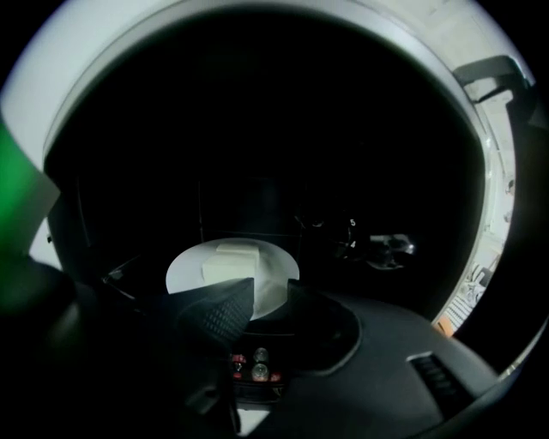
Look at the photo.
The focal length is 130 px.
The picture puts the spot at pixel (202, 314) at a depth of 4.3 cm.
